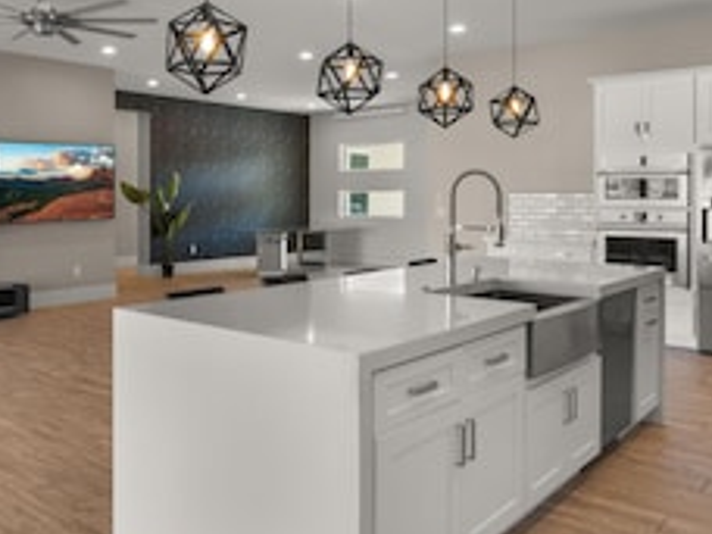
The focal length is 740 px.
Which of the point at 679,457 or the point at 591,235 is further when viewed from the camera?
the point at 591,235

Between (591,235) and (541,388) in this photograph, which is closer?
(541,388)

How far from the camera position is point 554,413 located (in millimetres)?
3171

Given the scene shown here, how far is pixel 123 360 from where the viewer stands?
2.52 m

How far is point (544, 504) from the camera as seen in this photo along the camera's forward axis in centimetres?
333

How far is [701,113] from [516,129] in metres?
1.91

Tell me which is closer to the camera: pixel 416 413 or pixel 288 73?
pixel 416 413

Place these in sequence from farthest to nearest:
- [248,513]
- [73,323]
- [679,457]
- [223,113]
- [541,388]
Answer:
[223,113]
[73,323]
[679,457]
[541,388]
[248,513]

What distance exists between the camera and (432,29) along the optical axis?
6789 mm

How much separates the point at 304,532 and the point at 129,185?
349 inches

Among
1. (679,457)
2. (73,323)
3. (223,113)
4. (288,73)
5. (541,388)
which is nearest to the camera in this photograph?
(541,388)

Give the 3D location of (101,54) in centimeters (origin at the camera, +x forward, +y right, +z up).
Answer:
(751, -280, 230)

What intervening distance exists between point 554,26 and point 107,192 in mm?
5033

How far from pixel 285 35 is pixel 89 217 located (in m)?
3.14

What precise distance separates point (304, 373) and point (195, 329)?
437 millimetres

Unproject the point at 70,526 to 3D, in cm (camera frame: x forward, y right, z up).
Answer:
(286, -113, -100)

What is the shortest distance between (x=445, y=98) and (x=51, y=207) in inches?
199

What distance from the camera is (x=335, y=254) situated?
499 inches

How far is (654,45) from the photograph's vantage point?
7.00 m

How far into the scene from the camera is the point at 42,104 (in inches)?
298

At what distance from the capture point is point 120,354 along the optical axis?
99.9 inches

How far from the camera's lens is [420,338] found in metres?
2.20

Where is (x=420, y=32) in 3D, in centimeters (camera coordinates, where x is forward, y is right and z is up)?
(689, 53, 220)
